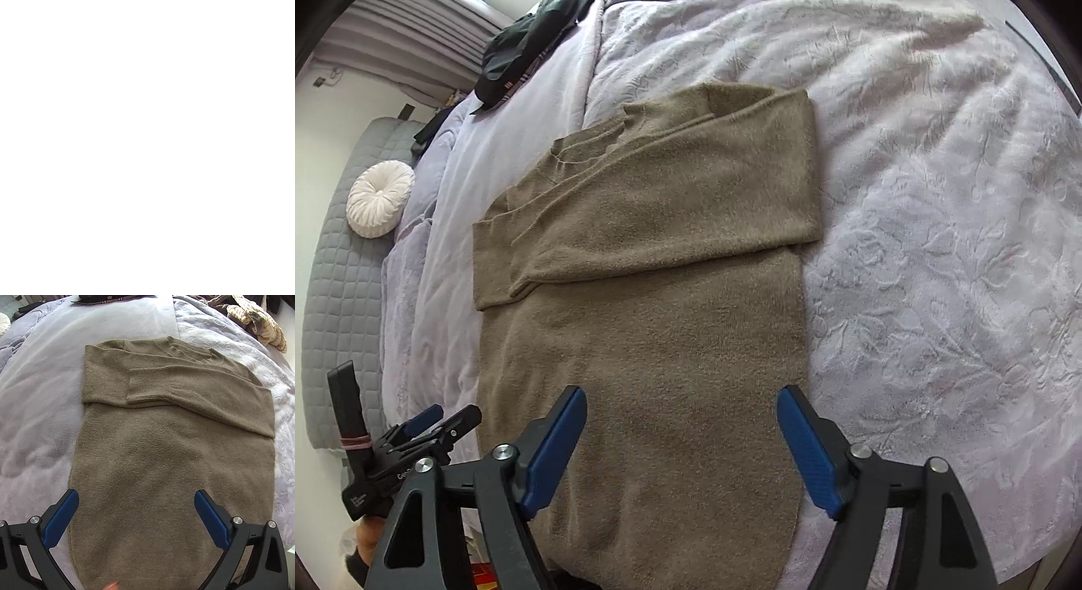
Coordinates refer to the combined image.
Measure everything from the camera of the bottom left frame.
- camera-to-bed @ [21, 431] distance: 187 mm.
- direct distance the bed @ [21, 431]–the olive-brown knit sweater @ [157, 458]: 261 mm.
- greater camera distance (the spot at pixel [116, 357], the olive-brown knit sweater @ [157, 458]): The spot at pixel [116, 357].
